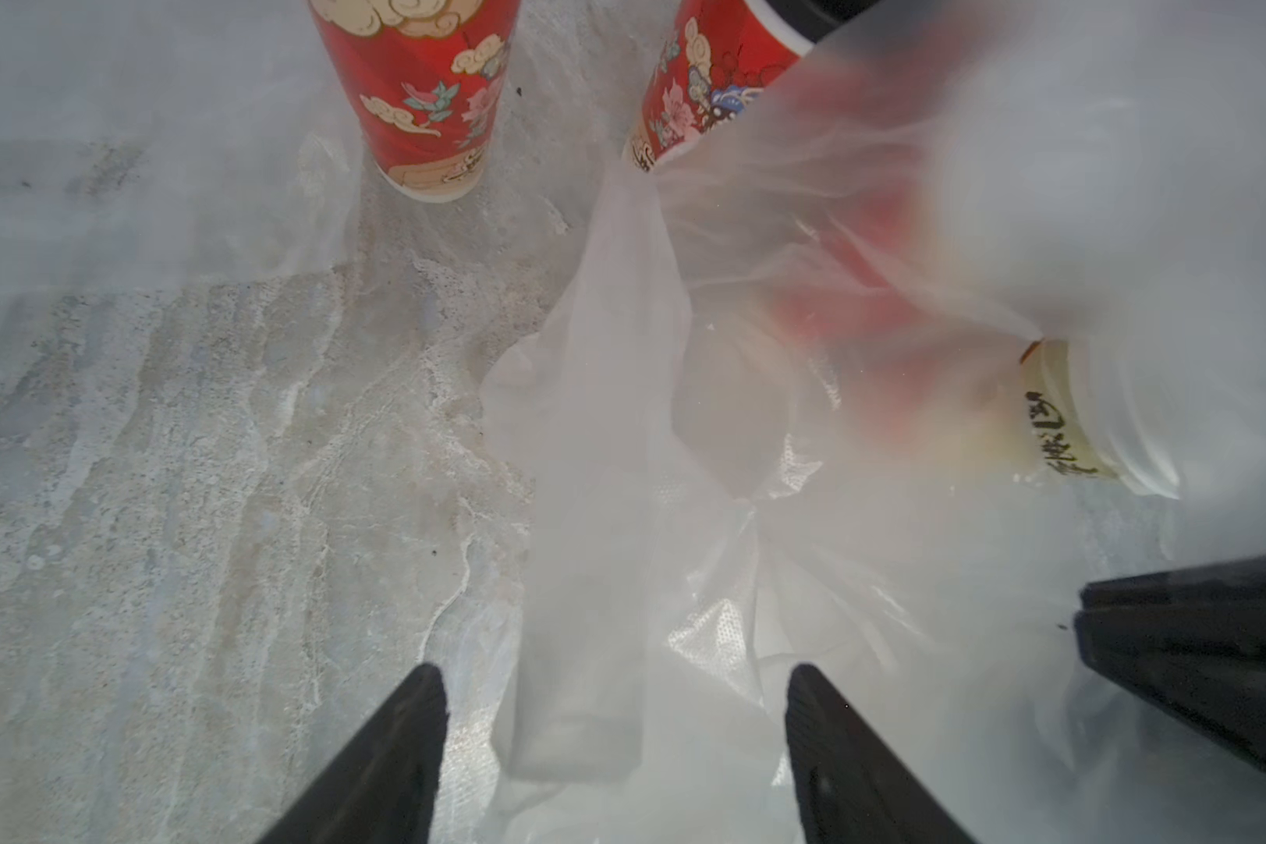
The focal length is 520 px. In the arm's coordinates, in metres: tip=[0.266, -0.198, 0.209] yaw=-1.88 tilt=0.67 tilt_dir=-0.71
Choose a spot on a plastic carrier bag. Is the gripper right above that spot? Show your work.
Plastic carrier bag: at (810, 540)
Going straight down, the gripper lands at: (519, 541)
Error right in the image ≈ 0.179 m
Error up in the image ≈ -0.007 m
Image right, in the arm's axes = (cos(yaw), sin(yaw)) = (cos(-1.88), sin(-1.88)) = (-0.304, -0.953)
Image up, in the arm's axes = (-sin(yaw), cos(yaw)) = (0.953, -0.304)
Move = error right × image right + error up × image up = 0.179 × (-0.304, -0.953) + (-0.007) × (0.953, -0.304) = (-0.061, -0.168) m
Goal = tip + move = (0.266, -0.198) + (-0.061, -0.168) = (0.205, -0.366) m
Length of the move = √((-0.061)² + (-0.168)²) = 0.179 m
Lined up (within 0.02 m)? 0.179 ≥ 0.02, so no
